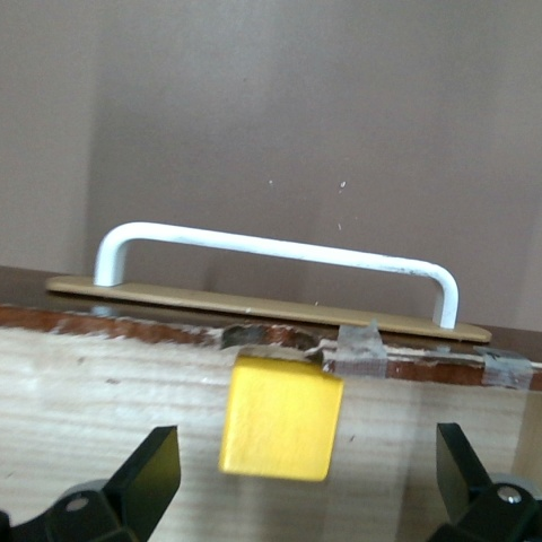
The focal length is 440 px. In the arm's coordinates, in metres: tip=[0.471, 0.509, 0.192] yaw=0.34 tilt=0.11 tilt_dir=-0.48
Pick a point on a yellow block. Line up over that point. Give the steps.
Yellow block: at (282, 409)
Where the gripper would land: (307, 404)
Error right in the image ≈ -0.010 m
Error up in the image ≈ -0.002 m
Image right, in the arm's axes = (cos(yaw), sin(yaw)) = (cos(0.34), sin(0.34)) = (0.943, 0.333)
Image up, in the arm's axes = (-sin(yaw), cos(yaw)) = (-0.333, 0.943)
Move = error right × image right + error up × image up = -0.010 × (0.943, 0.333) + (-0.002) × (-0.333, 0.943) = (-0.009, -0.005) m
Target = tip + move = (0.471, 0.509) + (-0.009, -0.005) = (0.462, 0.504) m
Length of the move = √((-0.009)² + (-0.005)²) = 0.010 m
Lined up before moving (within 0.02 m)? 0.010 < 0.02, so yes
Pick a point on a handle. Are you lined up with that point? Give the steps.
Handle: at (112, 251)
Where the gripper would land: (307, 404)
Error right in the image ≈ -0.082 m
Error up in the image ≈ 0.064 m
Image right, in the arm's axes = (cos(yaw), sin(yaw)) = (cos(0.34), sin(0.34)) = (0.943, 0.333)
Image up, in the arm's axes = (-sin(yaw), cos(yaw)) = (-0.333, 0.943)
Move = error right × image right + error up × image up = -0.082 × (0.943, 0.333) + 0.064 × (-0.333, 0.943) = (-0.099, 0.033) m
Target = tip + move = (0.471, 0.509) + (-0.099, 0.033) = (0.372, 0.542) m
Length of the move = √((-0.099)² + 0.033²) = 0.104 m
Lined up (within 0.02 m)? 0.104 ≥ 0.02, so no
